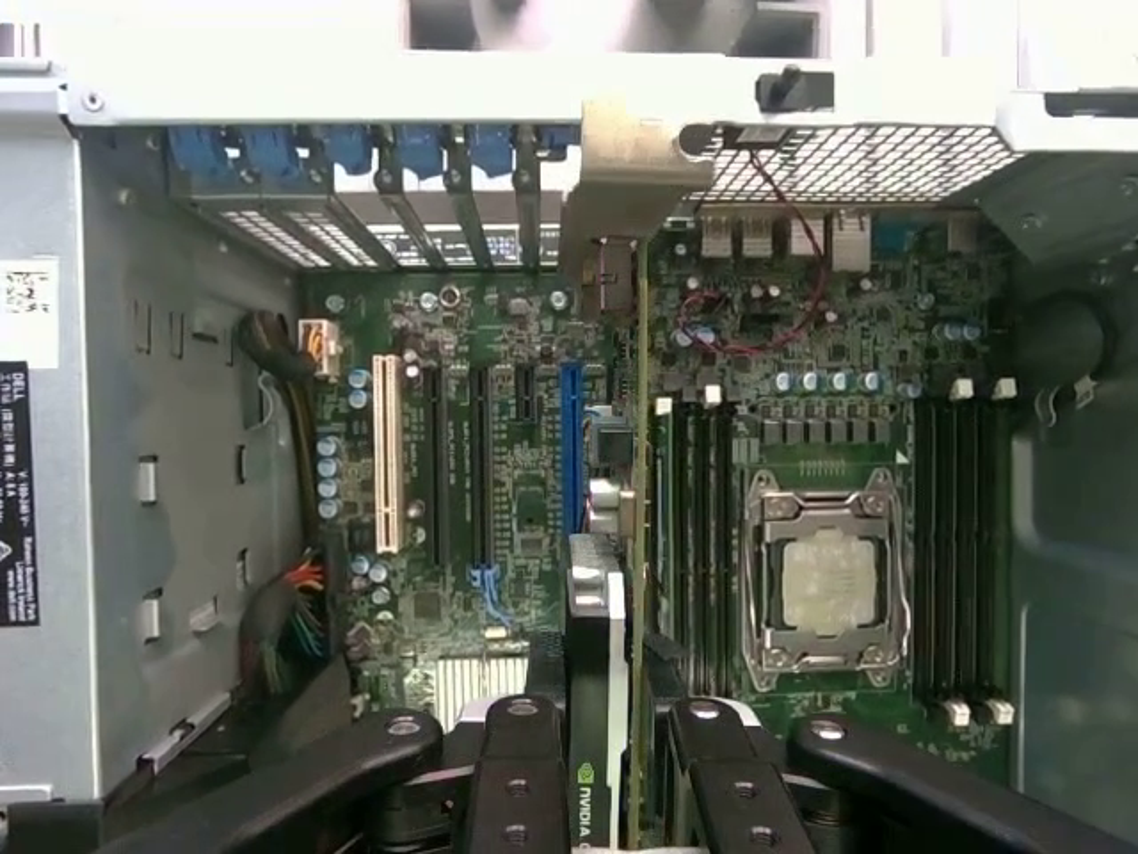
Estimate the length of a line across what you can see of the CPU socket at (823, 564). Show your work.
Real span ≈ 8.4 cm
Opposite edges: (823, 489), (825, 670)
Span in the image = sqrt((825 - 823)^2 + (670 - 489)^2) = 181 px
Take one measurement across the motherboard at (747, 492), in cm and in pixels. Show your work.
Real span ≈ 31.5 cm
Opposite edges: (320, 490), (1006, 494)
Span in the image = sqrt((1006 - 320)^2 + (494 - 490)^2) = 686 px
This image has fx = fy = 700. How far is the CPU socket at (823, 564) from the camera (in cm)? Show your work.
Distance = focal length * real span / span in the image = 700 * 8.4 / 181 = 32.5 cm
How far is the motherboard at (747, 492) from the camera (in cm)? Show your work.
Distance = focal length * real span / span in the image = 700 * 31.5 / 686 = 32.1 cm
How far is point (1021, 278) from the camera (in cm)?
31.6
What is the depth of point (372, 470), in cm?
31.5
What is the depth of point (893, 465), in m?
0.32
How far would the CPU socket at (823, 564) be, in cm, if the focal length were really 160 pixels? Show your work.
Distance = focal length * real span / span in the image = 160 * 8.4 / 181 = 7.4 cm
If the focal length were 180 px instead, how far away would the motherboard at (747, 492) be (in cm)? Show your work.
Distance = focal length * real span / span in the image = 180 * 31.5 / 686 = 8.3 cm
